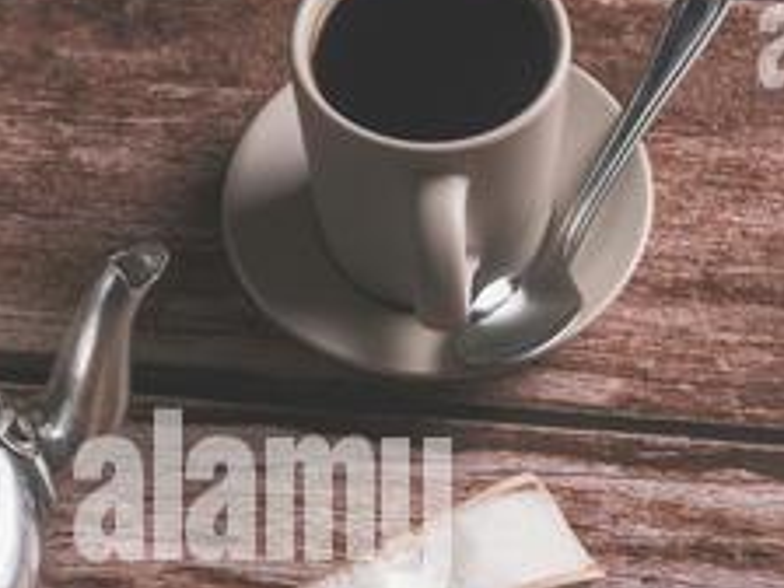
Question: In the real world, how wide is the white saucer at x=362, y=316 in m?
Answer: 0.13 m

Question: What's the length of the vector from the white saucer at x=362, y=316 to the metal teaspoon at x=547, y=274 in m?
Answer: 0.06 m

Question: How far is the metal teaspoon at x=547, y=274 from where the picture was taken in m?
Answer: 1.28 m

